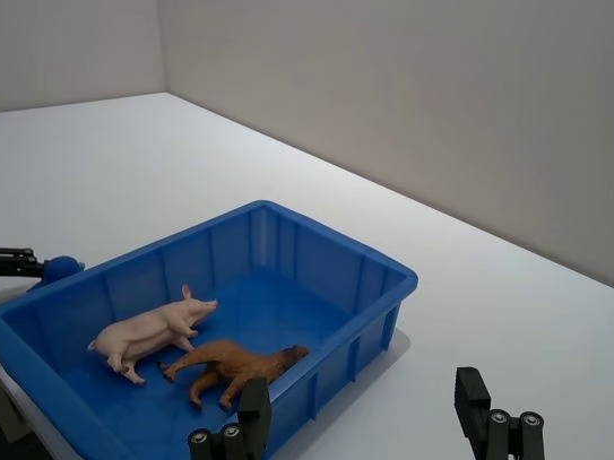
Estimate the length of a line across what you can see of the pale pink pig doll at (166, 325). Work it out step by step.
Real size ≈ 8.2 cm
Opposite edges: (111, 365), (201, 301)
Size in pixels = √((201 − 111)² + (365 − 301)²) = 110 px
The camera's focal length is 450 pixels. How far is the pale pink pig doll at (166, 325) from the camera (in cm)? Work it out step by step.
Distance from the camera = focal length × real size ÷ size in pixels = 450 × 8.2 ÷ 110 = 33.5 cm
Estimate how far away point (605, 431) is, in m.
0.337
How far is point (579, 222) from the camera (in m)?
0.504
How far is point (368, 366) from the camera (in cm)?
36.3
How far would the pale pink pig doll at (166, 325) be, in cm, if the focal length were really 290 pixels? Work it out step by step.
Distance from the camera = focal length × real size ÷ size in pixels = 290 × 8.2 ÷ 110 = 21.6 cm
